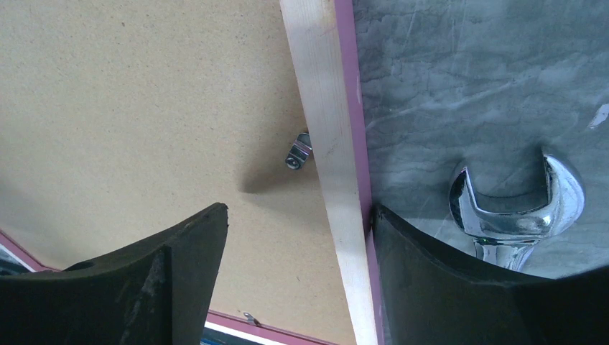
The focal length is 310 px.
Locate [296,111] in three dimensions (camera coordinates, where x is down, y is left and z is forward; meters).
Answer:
(-0.024, 0.006, 0.127)

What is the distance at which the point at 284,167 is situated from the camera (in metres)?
0.149

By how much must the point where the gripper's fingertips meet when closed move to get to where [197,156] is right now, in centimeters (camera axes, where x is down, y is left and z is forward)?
(-2.6, 5.4, 1.5)

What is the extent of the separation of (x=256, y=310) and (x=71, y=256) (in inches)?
9.31

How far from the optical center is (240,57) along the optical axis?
0.120 metres

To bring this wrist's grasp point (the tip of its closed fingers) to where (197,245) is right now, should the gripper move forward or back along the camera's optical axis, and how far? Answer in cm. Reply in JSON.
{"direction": "back", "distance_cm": 4.0}

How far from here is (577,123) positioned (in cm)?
9.8

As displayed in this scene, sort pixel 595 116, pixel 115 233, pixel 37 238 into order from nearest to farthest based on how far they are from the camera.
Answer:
pixel 595 116
pixel 115 233
pixel 37 238

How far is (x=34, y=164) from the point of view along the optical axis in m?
0.234

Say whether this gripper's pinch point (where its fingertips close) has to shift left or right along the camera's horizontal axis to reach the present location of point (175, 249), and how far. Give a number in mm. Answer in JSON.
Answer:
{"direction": "left", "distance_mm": 34}

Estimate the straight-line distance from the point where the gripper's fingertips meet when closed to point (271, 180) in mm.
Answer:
22

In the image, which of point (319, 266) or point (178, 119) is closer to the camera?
point (178, 119)

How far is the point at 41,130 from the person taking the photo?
0.659 feet

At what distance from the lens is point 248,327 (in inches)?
11.59

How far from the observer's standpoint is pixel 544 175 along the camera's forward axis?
107 mm

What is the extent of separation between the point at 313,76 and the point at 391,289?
7.8cm

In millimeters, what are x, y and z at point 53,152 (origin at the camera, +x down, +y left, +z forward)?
(-13, 178, 214)

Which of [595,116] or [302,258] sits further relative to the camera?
[302,258]

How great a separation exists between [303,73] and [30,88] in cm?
17.5

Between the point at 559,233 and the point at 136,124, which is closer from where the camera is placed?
the point at 559,233

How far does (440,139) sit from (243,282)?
19.0 centimetres

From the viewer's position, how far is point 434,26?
0.093 meters

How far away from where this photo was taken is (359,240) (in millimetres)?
141

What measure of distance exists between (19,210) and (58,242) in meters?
0.048

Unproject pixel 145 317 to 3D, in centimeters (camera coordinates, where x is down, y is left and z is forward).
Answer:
(3.6, 4.0, 7.6)

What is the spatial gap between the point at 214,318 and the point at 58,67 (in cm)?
25.3

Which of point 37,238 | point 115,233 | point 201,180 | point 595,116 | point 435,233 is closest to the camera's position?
point 595,116
